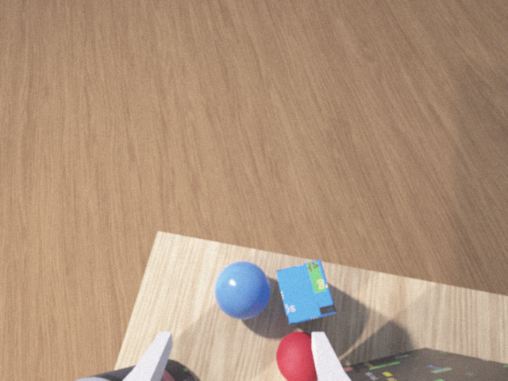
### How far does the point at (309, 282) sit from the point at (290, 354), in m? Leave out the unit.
0.072

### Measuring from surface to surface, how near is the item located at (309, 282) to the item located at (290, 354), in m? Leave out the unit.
0.006

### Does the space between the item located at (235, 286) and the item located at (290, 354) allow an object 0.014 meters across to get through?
yes

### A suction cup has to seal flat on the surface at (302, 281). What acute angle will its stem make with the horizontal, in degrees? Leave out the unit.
90

